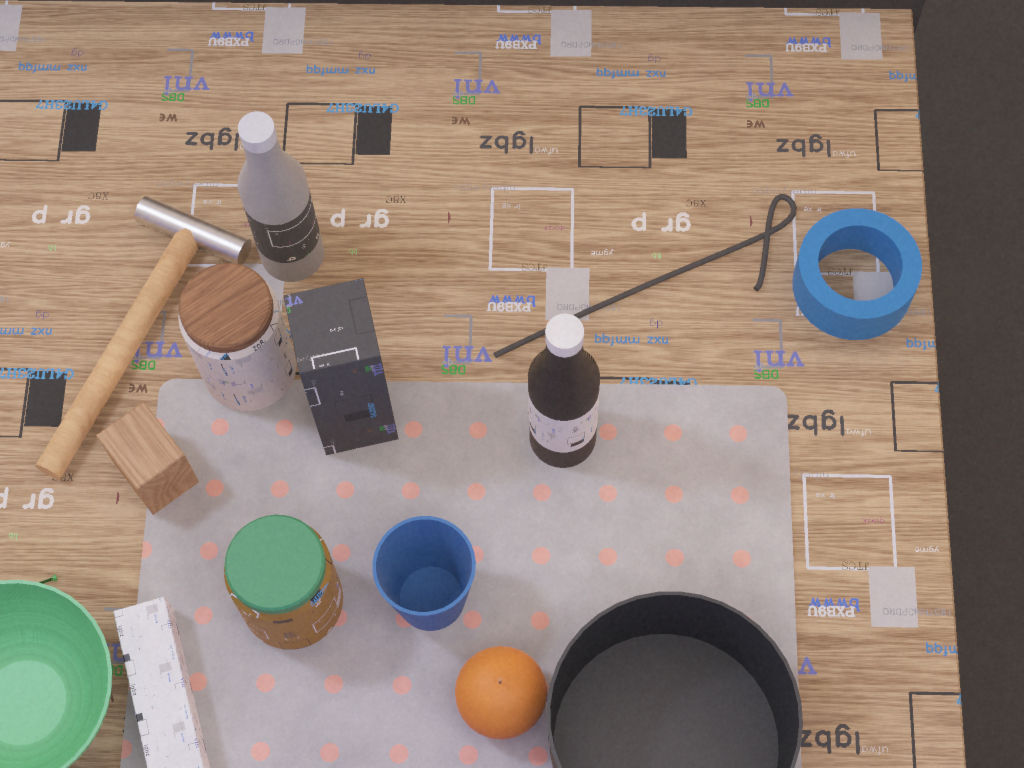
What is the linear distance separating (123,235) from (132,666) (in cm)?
43.1

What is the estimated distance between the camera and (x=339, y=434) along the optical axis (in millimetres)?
1591

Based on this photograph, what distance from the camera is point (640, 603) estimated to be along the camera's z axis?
4.813 feet

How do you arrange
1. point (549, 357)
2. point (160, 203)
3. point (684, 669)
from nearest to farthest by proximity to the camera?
point (549, 357) → point (684, 669) → point (160, 203)

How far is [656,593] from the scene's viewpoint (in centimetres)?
145.6

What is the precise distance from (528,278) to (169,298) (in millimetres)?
335

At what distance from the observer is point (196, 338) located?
1.520 m

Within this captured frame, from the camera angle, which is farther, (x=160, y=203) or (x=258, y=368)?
(x=160, y=203)

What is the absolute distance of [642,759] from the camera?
4.975 ft

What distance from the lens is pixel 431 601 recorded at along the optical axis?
157.2cm

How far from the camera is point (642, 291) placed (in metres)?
1.689

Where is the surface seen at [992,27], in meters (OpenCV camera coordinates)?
(0.670, -0.497, 2.538)

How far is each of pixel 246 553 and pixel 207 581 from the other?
0.431 feet

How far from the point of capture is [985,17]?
2.545 metres

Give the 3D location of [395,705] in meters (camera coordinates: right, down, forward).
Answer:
(-0.099, 0.272, 1.542)

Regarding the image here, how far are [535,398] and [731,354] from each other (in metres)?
0.247

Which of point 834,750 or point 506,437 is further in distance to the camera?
point 506,437

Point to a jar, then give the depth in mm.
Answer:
(237, 336), 1519 mm

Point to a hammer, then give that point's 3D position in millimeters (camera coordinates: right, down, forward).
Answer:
(139,319), at (-340, -59, 1660)
